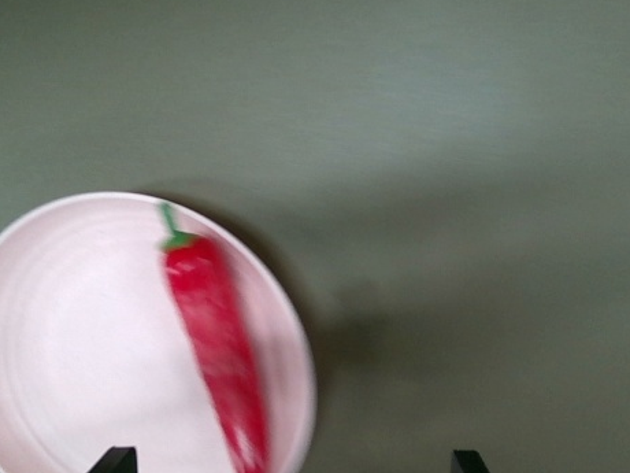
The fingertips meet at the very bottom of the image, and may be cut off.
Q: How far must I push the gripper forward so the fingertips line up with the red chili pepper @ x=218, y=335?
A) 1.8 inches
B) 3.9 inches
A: B
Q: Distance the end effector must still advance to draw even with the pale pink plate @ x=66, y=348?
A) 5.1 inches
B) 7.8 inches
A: A
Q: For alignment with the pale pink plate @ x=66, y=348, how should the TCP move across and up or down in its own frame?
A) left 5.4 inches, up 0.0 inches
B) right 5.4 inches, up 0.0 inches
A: A
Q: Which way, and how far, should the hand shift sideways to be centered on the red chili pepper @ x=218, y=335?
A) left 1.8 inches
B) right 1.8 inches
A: A
